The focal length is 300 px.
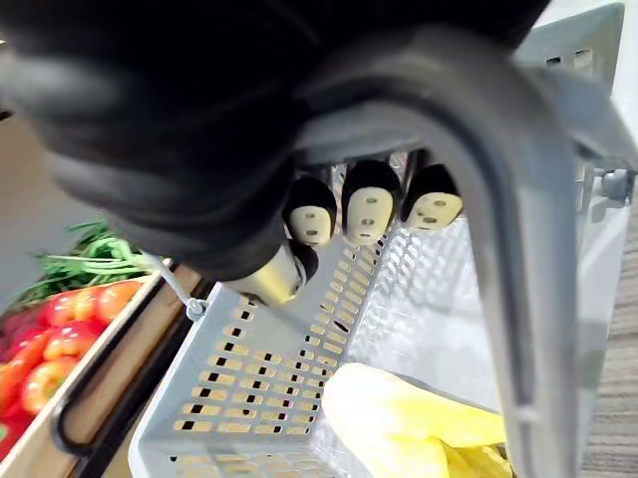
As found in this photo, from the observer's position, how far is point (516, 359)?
6.5 centimetres

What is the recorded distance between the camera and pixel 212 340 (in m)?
0.25

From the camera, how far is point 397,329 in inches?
14.12

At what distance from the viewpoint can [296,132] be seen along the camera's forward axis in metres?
0.06

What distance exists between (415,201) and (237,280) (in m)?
0.06

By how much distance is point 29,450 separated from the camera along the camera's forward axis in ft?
1.13

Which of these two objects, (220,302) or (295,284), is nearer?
(295,284)

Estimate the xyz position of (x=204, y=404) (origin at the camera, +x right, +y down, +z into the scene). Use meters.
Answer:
(-0.088, 0.127, 0.248)

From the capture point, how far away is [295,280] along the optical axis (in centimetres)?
10.7

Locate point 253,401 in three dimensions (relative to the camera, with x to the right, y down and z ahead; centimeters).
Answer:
(-5.5, 14.3, 28.3)

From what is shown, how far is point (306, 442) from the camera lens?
12.63 inches

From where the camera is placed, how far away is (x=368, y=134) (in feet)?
0.20

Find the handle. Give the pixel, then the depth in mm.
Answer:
(499, 249), 55 mm

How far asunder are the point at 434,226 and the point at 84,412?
0.52 metres

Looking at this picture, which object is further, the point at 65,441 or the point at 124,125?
the point at 65,441

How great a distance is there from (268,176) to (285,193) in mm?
11

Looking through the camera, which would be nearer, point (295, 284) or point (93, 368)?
point (295, 284)

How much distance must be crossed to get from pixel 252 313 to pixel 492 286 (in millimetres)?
230
